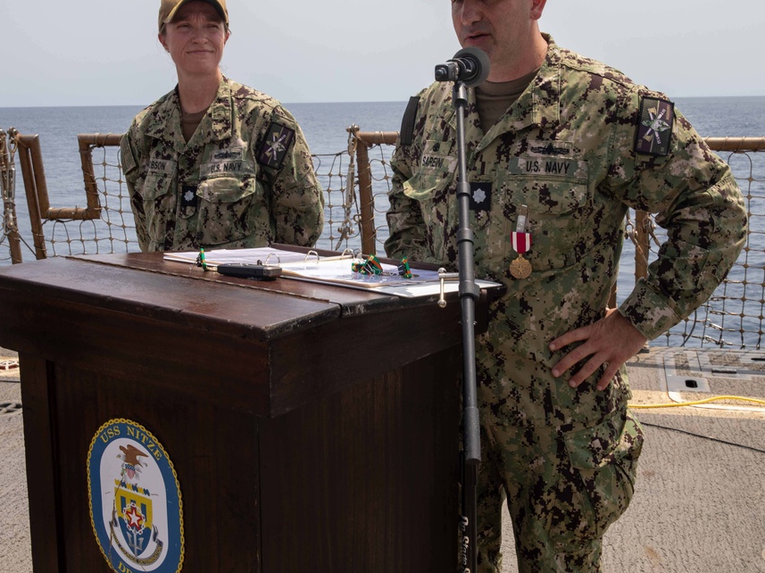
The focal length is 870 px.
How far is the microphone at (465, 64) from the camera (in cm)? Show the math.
Opposite edges: (434, 67), (489, 67)
Physical size across the view ≈ 9.9 cm
Size in the image = 489 - 434 = 55 px
Distance from the camera = focal length × physical size / size in the image = 870 × 9.9 / 55 = 156.6 cm
